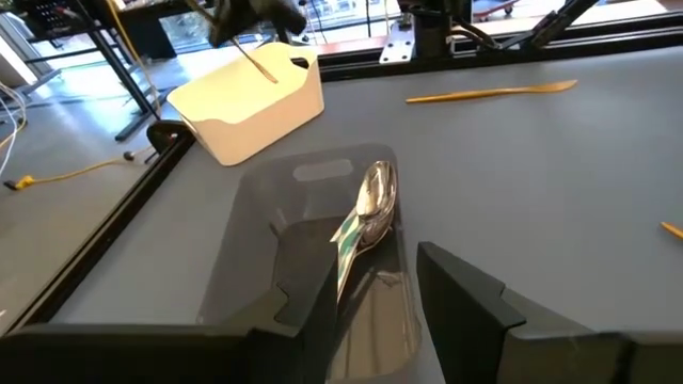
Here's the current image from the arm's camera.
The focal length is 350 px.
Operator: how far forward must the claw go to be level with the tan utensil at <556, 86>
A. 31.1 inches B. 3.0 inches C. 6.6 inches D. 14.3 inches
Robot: D.
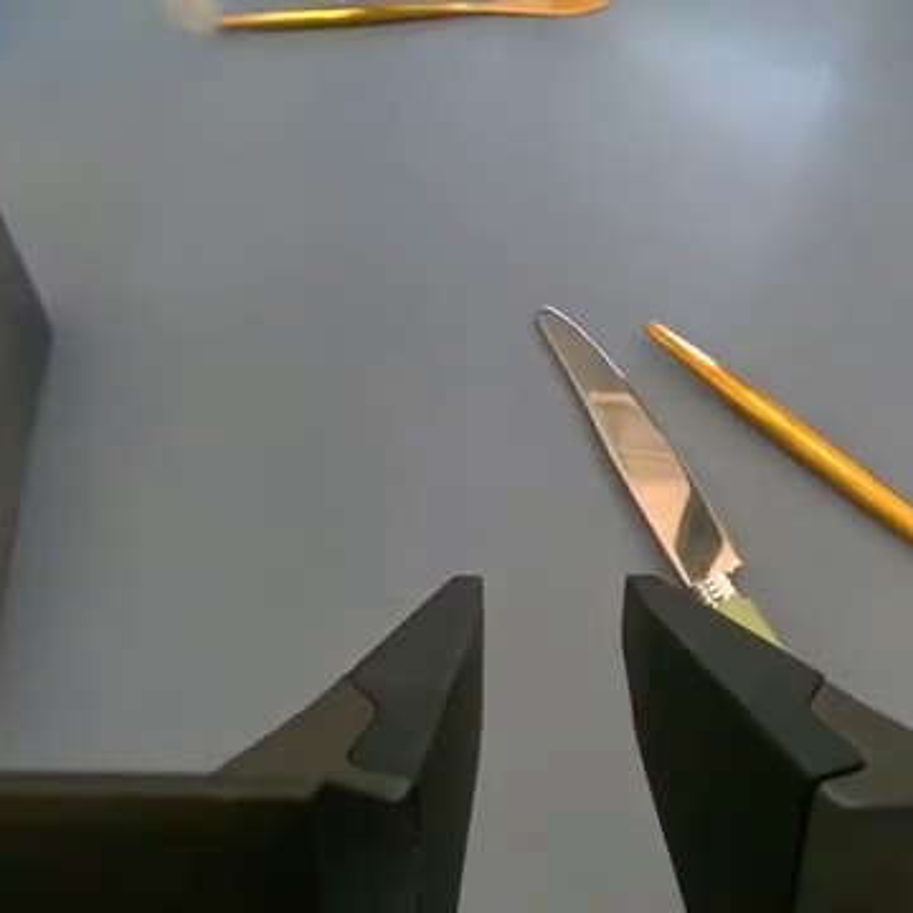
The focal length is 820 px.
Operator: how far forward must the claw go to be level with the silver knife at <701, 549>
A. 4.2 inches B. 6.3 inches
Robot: A.
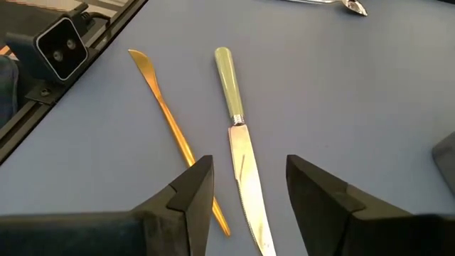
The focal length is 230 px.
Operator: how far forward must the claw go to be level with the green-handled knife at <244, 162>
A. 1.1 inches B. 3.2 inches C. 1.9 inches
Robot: B.
